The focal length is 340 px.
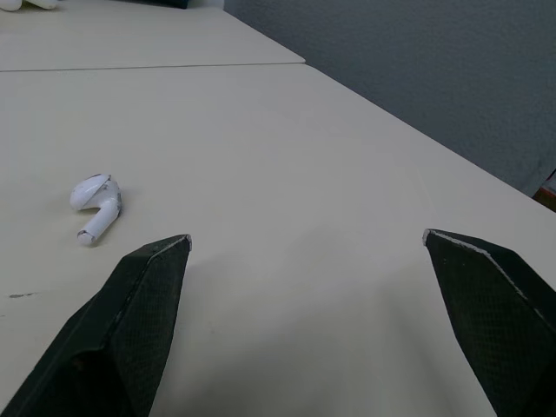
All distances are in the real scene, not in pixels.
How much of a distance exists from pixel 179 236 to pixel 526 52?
539mm

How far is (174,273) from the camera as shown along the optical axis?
0.09m

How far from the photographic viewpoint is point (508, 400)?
0.07m

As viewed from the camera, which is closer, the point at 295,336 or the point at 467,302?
the point at 467,302

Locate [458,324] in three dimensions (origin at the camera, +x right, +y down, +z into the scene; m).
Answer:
(0.045, 0.029, 0.085)

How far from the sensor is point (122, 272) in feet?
0.23

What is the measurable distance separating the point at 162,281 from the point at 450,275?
0.241 ft

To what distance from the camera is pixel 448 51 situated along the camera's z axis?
48.5cm

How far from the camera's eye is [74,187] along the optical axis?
5.94 inches

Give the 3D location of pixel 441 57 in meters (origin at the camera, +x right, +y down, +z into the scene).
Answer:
(0.236, -0.221, 0.493)

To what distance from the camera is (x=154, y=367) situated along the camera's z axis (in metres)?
0.07

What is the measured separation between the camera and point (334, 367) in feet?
0.36

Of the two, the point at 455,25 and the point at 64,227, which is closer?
the point at 64,227

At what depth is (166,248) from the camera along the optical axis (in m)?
0.08

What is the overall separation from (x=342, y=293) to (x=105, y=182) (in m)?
0.11

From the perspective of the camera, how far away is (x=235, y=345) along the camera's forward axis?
0.11 meters

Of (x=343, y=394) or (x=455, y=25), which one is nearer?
(x=343, y=394)

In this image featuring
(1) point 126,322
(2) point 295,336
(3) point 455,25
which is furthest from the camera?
(3) point 455,25

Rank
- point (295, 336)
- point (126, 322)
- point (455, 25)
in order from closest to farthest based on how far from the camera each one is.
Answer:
1. point (126, 322)
2. point (295, 336)
3. point (455, 25)

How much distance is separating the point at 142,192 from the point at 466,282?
135 mm

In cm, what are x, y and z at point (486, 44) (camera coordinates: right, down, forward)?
(28.0, -22.3, 45.7)

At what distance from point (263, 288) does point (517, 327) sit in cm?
8.3

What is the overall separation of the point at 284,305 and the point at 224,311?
22 millimetres
